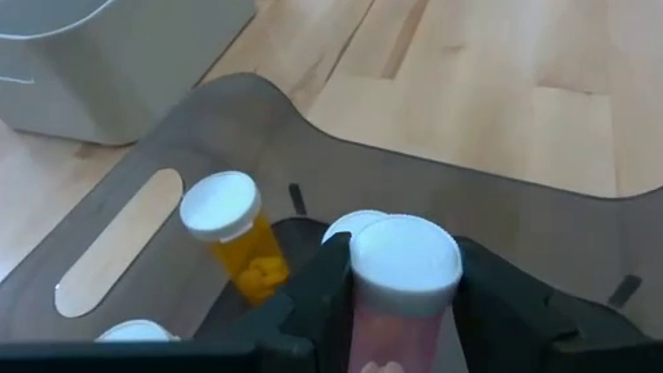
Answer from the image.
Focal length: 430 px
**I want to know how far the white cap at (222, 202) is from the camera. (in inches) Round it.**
About 6 in

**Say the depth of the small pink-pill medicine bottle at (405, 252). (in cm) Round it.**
About 10 cm

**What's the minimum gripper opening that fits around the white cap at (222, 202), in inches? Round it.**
About 1 in

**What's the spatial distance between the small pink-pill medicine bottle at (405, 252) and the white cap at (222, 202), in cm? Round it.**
About 8 cm

